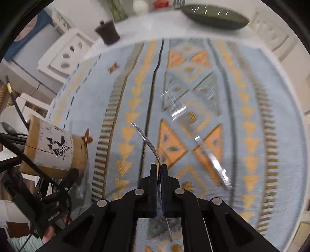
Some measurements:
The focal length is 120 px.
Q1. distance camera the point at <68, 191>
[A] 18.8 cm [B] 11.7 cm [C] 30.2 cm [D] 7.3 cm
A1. [A]

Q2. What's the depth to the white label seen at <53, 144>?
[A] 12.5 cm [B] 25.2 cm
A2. [A]

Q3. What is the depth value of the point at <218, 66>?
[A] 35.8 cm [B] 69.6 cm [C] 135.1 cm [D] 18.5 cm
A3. [D]

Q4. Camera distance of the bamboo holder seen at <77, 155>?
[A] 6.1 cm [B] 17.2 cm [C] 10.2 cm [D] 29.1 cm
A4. [B]

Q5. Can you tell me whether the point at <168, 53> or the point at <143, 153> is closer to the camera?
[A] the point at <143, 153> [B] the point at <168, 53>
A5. [A]

